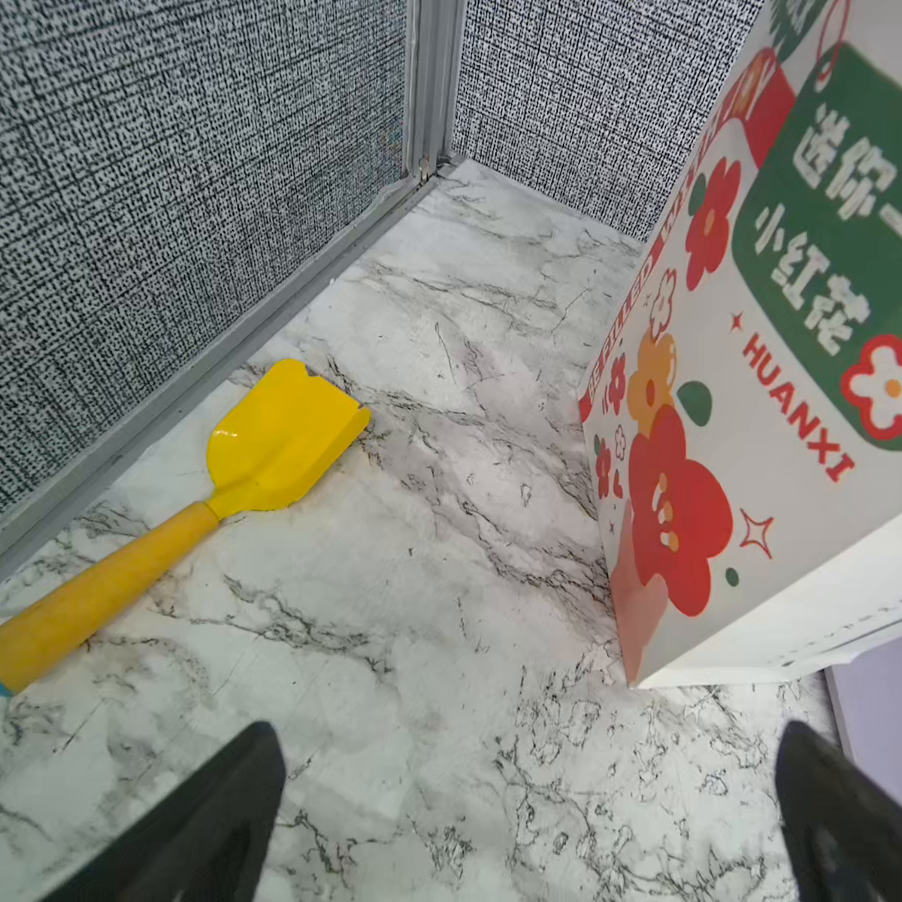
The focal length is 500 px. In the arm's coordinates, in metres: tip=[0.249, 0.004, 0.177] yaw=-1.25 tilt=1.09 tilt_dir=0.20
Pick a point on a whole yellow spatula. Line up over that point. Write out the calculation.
Whole yellow spatula: at (264, 453)
Where the gripper would land: (430, 807)
Gap right in the picture ~ -0.113 m
Gap up in the picture ~ 0.162 m
Picture right, in the arm's axes = (cos(yaw), sin(yaw)) = (cos(-1.25), sin(-1.25)) = (0.315, -0.949)
Picture up, in the arm's axes = (-sin(yaw), cos(yaw)) = (0.949, 0.315)
Move = gap right * picture right + gap up * picture up = -0.113 * (0.315, -0.949) + 0.162 * (0.949, 0.315) = (0.118, 0.158) m
Target = tip + move = (0.249, 0.004) + (0.118, 0.158) = (0.367, 0.162) m
Distance to move = sqrt(0.118**2 + 0.158**2) = 0.197 m
Already lined up (within 0.02 m)? 0.197 >= 0.02, so no
